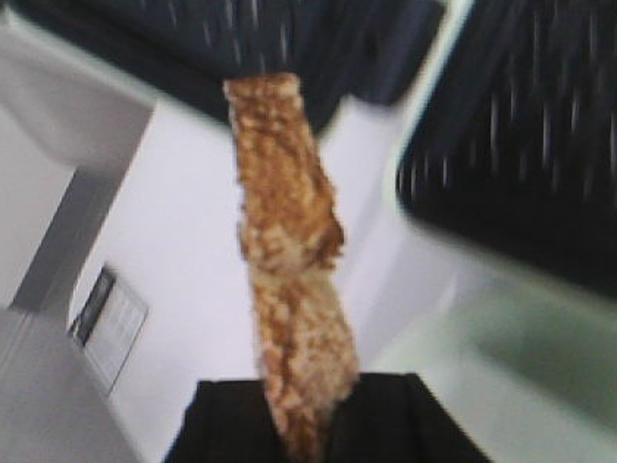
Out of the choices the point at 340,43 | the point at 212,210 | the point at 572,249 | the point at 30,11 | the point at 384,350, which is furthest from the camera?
the point at 212,210

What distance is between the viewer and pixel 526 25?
0.273 metres

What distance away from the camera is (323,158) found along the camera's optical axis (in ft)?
1.464

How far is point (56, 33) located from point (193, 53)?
0.050 metres

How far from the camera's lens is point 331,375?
0.109 m

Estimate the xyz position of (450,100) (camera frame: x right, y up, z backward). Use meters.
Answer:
(0.056, 0.052, -0.289)

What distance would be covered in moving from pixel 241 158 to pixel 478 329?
0.196 meters

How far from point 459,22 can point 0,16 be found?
17.3cm

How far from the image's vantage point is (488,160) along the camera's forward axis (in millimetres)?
264

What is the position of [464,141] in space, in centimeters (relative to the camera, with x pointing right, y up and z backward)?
(5.9, 3.4, -27.7)

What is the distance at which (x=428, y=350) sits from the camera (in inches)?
12.12

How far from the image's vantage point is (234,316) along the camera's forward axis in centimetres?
46.4

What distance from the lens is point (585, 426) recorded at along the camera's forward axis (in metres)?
0.255

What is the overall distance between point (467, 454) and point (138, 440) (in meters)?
0.442

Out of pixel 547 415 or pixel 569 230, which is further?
pixel 547 415

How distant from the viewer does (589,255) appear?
215mm

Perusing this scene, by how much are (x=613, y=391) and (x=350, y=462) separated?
17.9cm

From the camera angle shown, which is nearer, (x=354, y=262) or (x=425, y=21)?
(x=425, y=21)

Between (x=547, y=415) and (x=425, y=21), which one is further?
(x=425, y=21)

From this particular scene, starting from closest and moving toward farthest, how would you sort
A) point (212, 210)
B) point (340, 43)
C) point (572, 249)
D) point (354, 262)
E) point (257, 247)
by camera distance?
point (257, 247) → point (572, 249) → point (340, 43) → point (354, 262) → point (212, 210)

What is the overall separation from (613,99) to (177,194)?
1.387 ft

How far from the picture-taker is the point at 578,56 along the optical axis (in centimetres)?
25.1

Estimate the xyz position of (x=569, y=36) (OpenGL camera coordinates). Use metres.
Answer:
(0.091, 0.068, -0.257)
